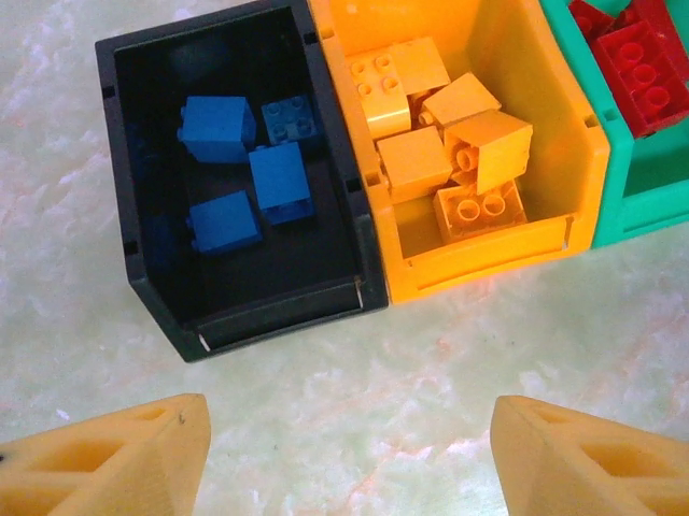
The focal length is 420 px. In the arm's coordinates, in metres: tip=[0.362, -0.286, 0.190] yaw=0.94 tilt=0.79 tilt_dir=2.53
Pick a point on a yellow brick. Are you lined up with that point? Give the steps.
Yellow brick: at (489, 142)
Spot straight below the gripper: (355, 382)
Gap right in the image: about 0.073 m
Gap up in the image: about 0.127 m
Image right, in the arm's axes = (cos(yaw), sin(yaw)) = (cos(0.94), sin(0.94)) = (0.590, 0.808)
Image up, in the arm's axes = (-sin(yaw), cos(yaw)) = (-0.808, 0.590)
Move = gap right * image right + gap up * image up = 0.073 * (0.590, 0.808) + 0.127 * (-0.808, 0.590) = (-0.060, 0.134) m
New position = tip + move = (0.362, -0.286) + (-0.060, 0.134) = (0.302, -0.152) m
Distance to move = sqrt((-0.060)^2 + 0.134^2) = 0.147 m
Lined up (within 0.02 m)? 0.147 >= 0.02, so no
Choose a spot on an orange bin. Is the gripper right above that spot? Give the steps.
Orange bin: at (501, 42)
Spot straight below the gripper: (355, 382)
Gap right in the image: about 0.089 m
Gap up in the image: about 0.201 m
Image right, in the arm's axes = (cos(yaw), sin(yaw)) = (cos(0.94), sin(0.94)) = (0.590, 0.808)
Image up, in the arm's axes = (-sin(yaw), cos(yaw)) = (-0.808, 0.590)
Move = gap right * image right + gap up * image up = 0.089 * (0.590, 0.808) + 0.201 * (-0.808, 0.590) = (-0.110, 0.191) m
New position = tip + move = (0.362, -0.286) + (-0.110, 0.191) = (0.252, -0.095) m
Distance to move = sqrt((-0.110)^2 + 0.191^2) = 0.220 m
Lined up (within 0.02 m)? 0.220 >= 0.02, so no
